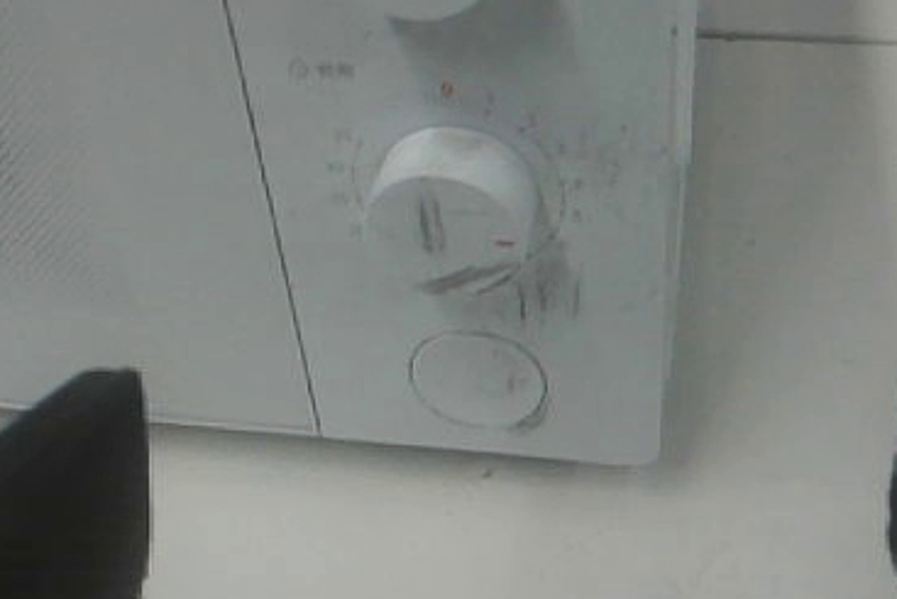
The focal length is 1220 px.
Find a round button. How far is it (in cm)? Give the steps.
Pixel: (480, 380)
Endpoints: (411, 381), (543, 381)
Span in pixels = 543 - 411 = 132 px
Actual span ~ 3.4 cm
Depth = focal length * actual span / span in pixels = 1220 * 3.4 / 132 = 31.4 cm
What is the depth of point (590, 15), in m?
0.242
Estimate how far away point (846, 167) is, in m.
0.450
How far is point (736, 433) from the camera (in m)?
0.351
